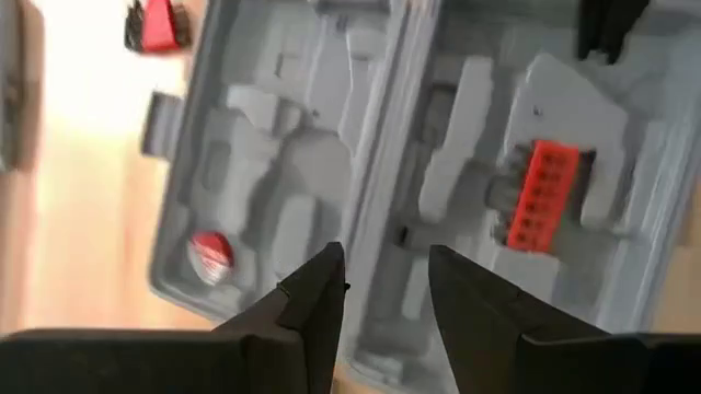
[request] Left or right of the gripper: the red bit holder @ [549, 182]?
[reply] Right
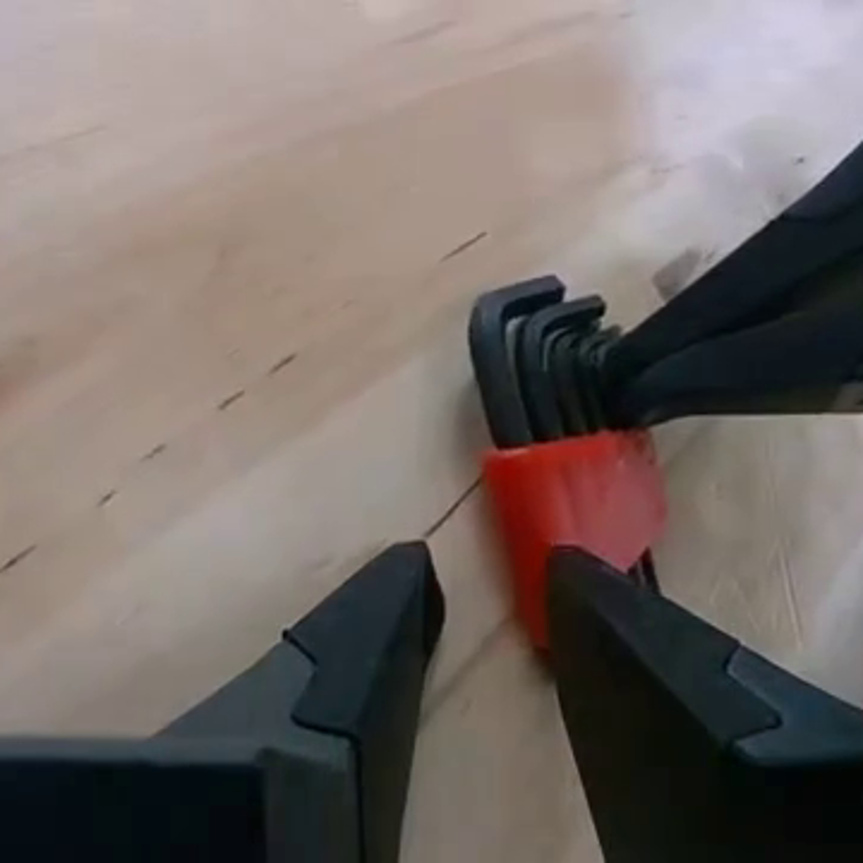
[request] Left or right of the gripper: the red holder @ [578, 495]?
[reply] Right
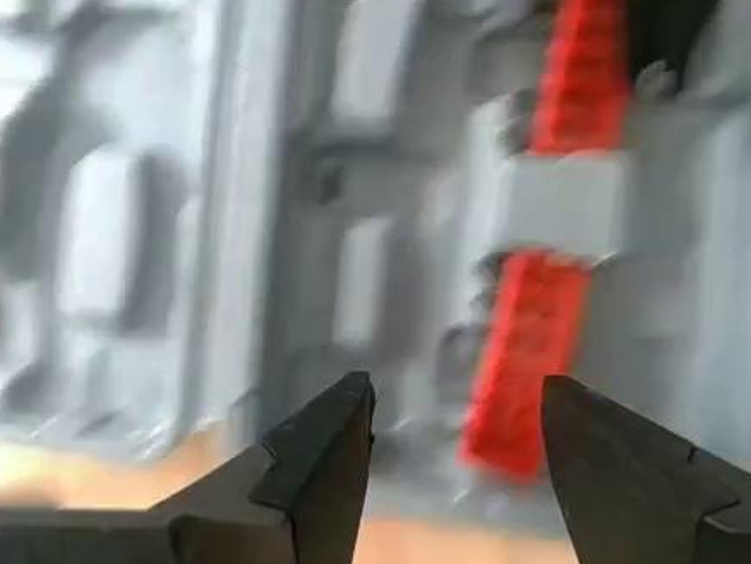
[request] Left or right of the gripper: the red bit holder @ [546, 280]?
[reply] Right
